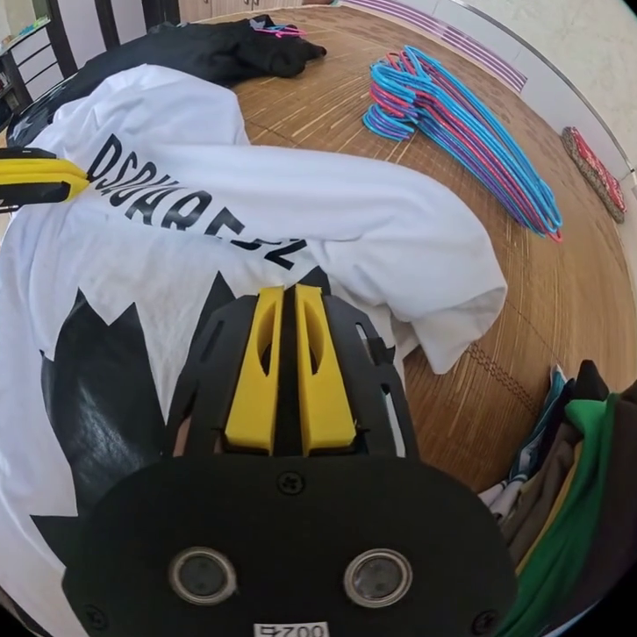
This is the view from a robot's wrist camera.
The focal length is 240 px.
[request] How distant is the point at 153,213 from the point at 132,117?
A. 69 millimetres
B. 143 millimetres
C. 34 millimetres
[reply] B
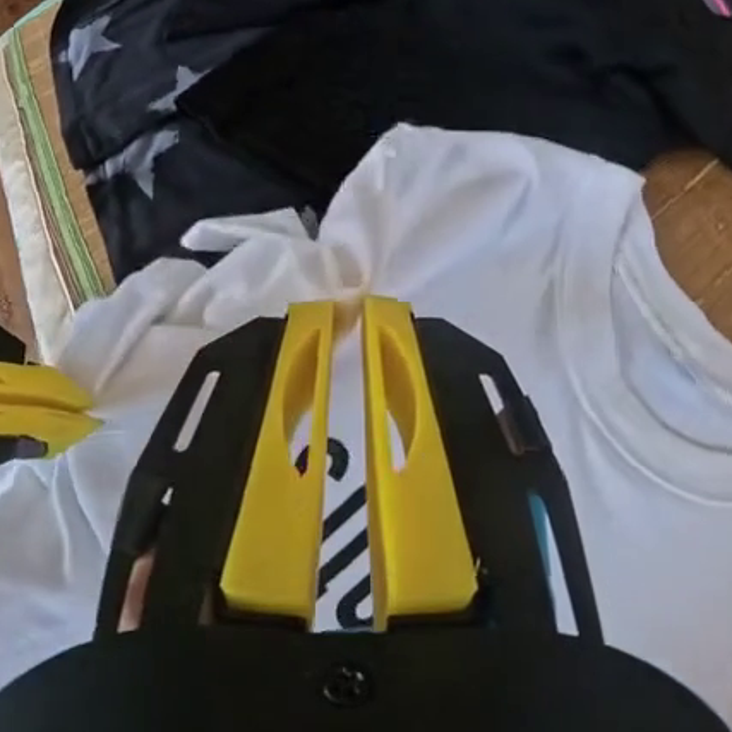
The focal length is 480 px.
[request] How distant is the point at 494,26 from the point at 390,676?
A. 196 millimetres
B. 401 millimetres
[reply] B
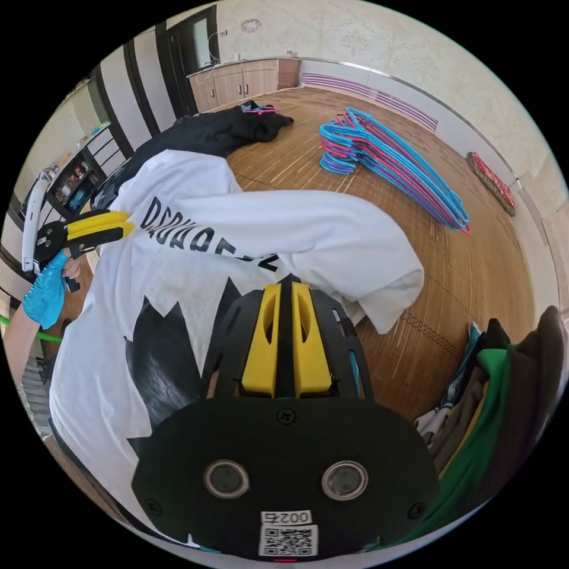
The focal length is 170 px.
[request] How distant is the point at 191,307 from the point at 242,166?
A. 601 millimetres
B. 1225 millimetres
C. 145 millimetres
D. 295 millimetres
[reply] D
